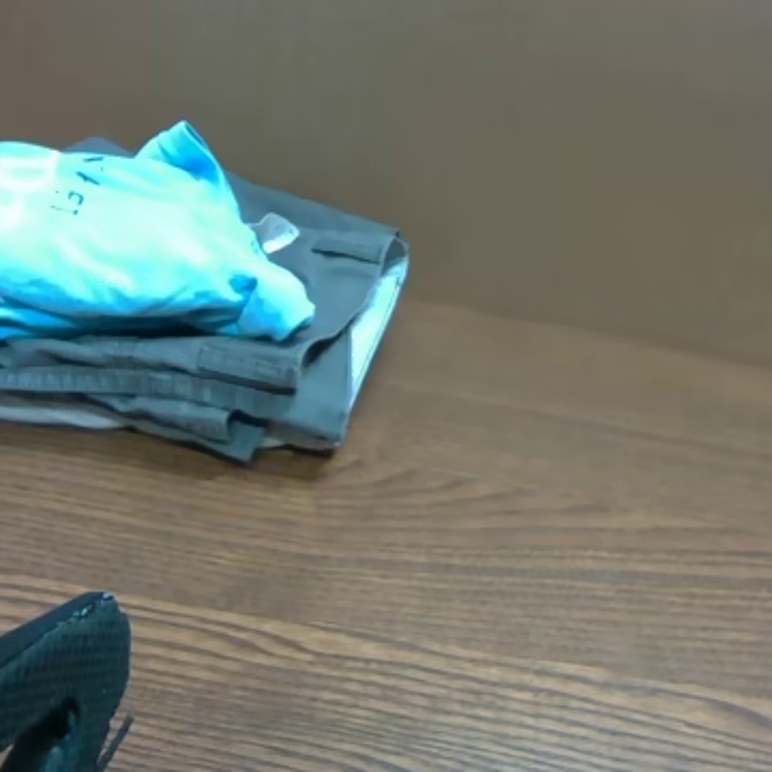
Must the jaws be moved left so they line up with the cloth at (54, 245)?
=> yes
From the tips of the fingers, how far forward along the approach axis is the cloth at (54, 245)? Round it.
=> roughly 25 centimetres
